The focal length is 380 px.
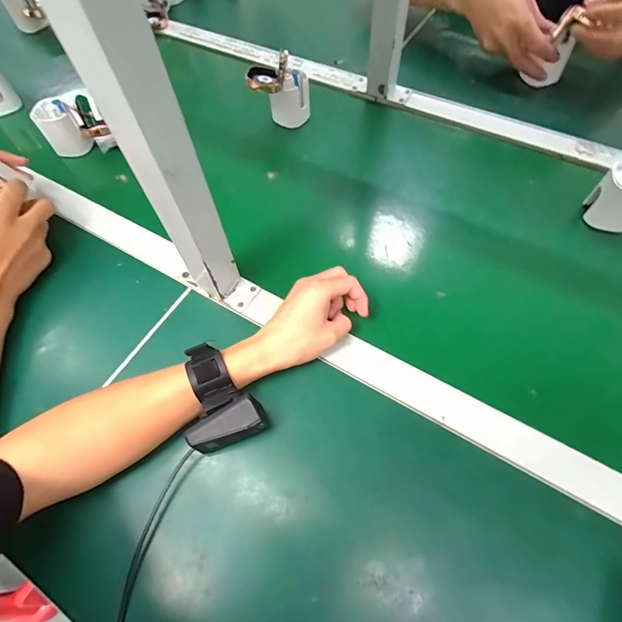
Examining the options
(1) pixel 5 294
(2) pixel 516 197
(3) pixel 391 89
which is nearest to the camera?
(1) pixel 5 294

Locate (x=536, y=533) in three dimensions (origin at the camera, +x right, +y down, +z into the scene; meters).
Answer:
(0.193, 0.190, 0.321)

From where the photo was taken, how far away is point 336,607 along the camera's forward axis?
1.086 ft

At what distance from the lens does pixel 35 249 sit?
44.9 centimetres

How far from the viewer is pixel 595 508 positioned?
0.321 metres

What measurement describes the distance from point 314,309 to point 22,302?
351 millimetres

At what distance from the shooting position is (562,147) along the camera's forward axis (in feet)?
1.823

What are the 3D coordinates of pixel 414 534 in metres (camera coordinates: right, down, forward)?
(0.098, 0.210, 0.354)

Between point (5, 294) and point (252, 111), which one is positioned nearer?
point (5, 294)

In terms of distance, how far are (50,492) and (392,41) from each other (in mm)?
687

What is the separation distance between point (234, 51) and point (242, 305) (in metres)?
0.590

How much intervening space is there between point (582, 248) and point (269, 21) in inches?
35.28

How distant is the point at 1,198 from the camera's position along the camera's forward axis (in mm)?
434

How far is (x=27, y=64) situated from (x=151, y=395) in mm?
1040

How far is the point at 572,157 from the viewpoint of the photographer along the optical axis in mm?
546

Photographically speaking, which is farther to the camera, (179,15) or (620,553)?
(179,15)

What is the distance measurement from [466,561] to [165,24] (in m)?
1.034

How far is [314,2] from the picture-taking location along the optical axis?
0.894m

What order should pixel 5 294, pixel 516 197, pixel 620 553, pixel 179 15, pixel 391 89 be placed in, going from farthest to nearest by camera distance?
pixel 179 15, pixel 391 89, pixel 516 197, pixel 5 294, pixel 620 553

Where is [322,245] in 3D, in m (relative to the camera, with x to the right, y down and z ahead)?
(0.016, -0.088, 0.508)

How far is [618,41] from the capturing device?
1.661ft

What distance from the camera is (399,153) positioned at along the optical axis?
57.0 centimetres

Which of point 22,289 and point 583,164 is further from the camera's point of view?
point 583,164
